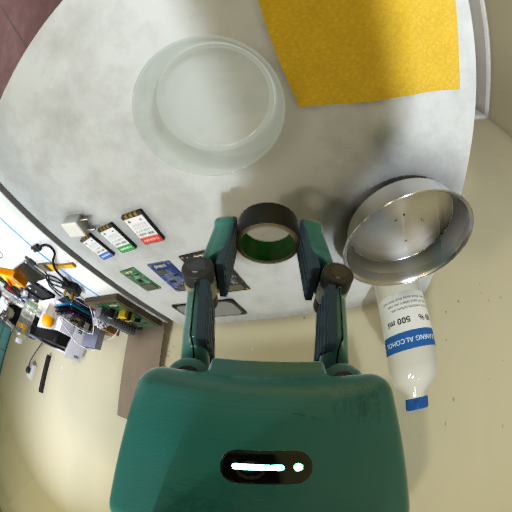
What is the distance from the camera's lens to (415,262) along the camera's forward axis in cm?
25.0

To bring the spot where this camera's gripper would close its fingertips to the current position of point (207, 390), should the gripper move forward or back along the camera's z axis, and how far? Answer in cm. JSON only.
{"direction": "back", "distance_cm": 8.7}

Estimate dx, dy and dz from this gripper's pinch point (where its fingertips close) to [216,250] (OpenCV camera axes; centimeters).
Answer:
(-2.6, 0.2, -2.4)

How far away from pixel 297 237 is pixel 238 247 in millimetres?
37

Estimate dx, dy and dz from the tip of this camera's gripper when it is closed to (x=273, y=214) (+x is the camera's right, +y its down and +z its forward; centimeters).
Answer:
(0.3, -1.8, -0.6)

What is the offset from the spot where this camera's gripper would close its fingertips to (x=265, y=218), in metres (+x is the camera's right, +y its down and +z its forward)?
(-0.002, -0.016, -0.008)

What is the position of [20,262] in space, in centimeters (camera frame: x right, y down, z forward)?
(-58.3, 1.6, 37.3)

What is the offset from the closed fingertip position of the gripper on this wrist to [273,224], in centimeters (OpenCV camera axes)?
(0.3, -1.2, -1.0)

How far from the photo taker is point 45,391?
60.0cm

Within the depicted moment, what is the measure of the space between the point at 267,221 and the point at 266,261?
3.6cm

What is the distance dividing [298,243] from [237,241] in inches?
1.43

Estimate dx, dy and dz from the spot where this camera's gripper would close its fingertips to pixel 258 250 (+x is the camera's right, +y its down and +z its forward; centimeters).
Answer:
(-0.5, 0.1, 2.2)

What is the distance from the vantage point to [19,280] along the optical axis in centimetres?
42.7

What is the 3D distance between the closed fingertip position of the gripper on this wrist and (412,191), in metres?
0.127

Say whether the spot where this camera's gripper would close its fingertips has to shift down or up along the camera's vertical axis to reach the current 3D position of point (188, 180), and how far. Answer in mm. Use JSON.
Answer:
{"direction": "up", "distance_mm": 66}

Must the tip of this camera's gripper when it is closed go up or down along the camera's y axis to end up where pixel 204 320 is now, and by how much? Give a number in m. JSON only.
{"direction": "down", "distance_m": 0.028}

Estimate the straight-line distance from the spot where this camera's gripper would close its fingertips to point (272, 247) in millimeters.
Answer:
25

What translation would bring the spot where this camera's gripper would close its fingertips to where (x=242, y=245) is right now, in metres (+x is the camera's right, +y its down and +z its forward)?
(-0.015, -0.002, 0.012)

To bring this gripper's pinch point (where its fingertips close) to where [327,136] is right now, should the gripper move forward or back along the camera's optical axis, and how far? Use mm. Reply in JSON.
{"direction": "forward", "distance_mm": 27}

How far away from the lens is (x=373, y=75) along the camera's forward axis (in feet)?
0.378
